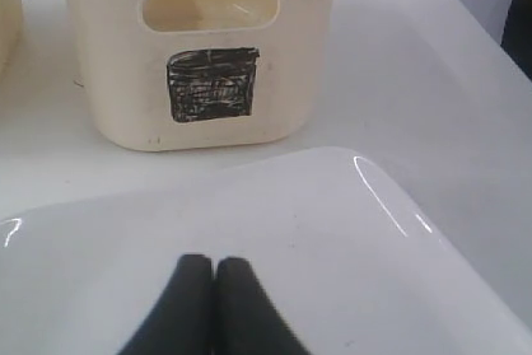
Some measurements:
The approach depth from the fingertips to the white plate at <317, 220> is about 0.228 meters.
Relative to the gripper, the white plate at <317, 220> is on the right.
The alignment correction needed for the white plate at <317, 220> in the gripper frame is 0.065 meters to the right and 0.110 meters down.
